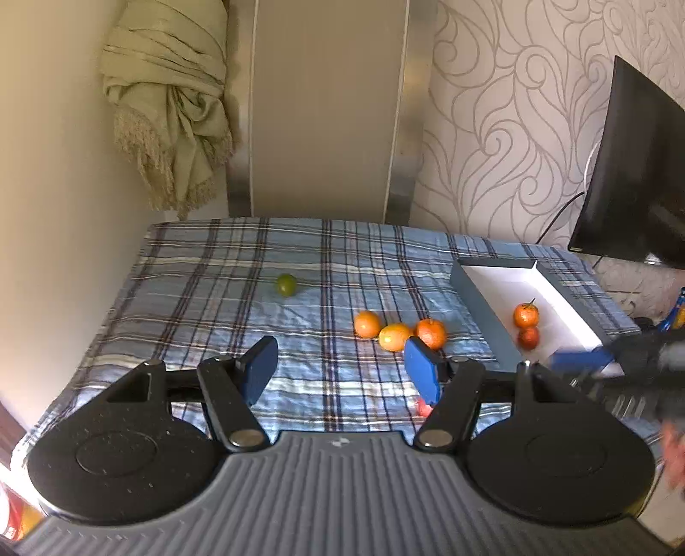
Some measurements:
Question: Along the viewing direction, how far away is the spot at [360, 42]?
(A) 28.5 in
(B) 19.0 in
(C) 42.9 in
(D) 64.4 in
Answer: (B) 19.0 in

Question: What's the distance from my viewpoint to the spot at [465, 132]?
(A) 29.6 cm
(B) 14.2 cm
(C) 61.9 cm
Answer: (C) 61.9 cm

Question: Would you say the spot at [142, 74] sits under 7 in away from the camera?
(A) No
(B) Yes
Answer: (A) No

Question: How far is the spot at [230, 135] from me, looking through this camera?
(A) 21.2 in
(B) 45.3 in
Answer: (A) 21.2 in

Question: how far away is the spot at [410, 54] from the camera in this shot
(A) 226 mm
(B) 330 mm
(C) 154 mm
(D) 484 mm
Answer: (D) 484 mm

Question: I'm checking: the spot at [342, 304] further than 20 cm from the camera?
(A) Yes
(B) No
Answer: (A) Yes

